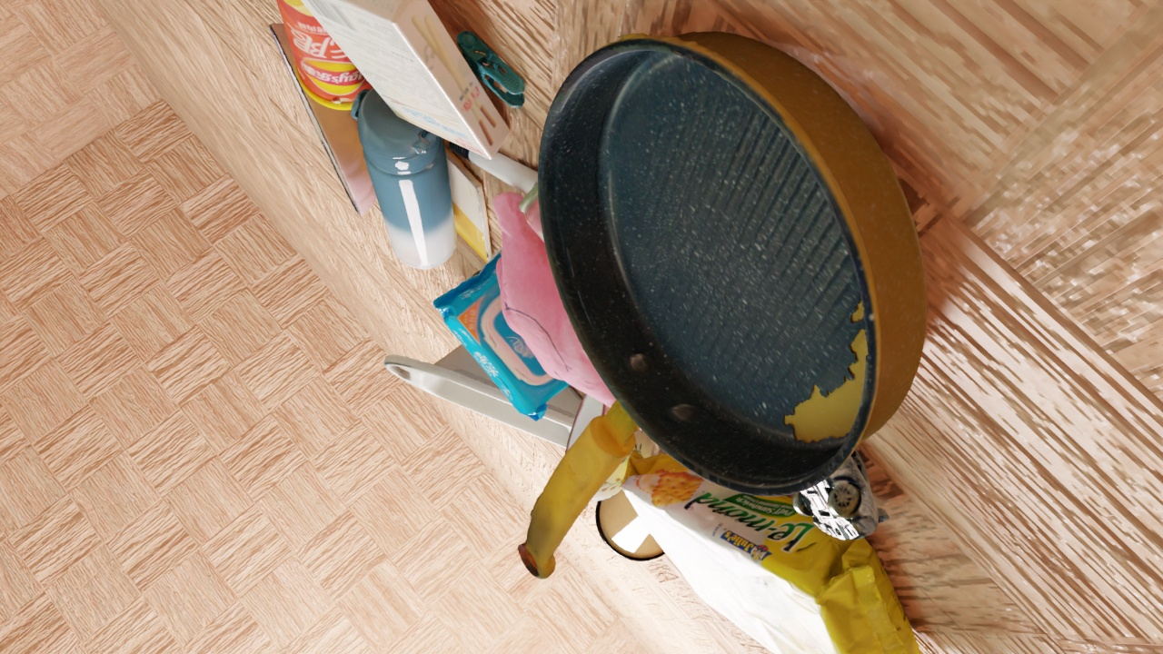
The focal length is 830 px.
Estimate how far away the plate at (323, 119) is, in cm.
81.0
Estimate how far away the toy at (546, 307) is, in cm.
61.8
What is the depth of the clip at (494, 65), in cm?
50.3
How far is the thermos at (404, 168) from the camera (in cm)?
69.6
